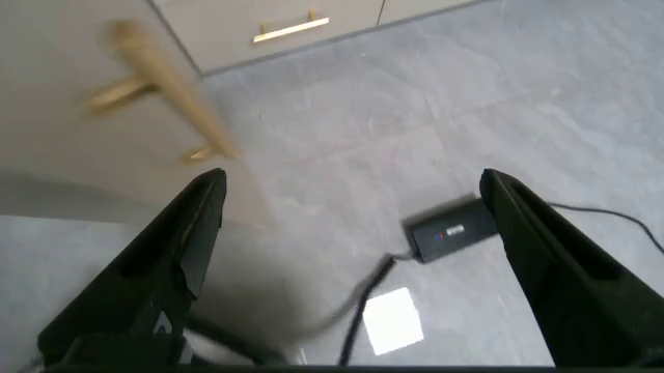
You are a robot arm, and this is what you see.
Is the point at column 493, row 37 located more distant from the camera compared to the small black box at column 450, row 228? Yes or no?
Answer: Yes.
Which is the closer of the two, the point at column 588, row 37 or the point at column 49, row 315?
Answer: The point at column 49, row 315.
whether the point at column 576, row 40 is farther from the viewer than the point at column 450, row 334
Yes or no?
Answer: Yes.
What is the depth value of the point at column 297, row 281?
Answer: 79.2 centimetres.
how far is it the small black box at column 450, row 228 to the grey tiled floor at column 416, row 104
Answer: 32.7 centimetres.
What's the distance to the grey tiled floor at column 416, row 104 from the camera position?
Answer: 87.6 centimetres.
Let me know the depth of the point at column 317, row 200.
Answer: 82.4 centimetres.
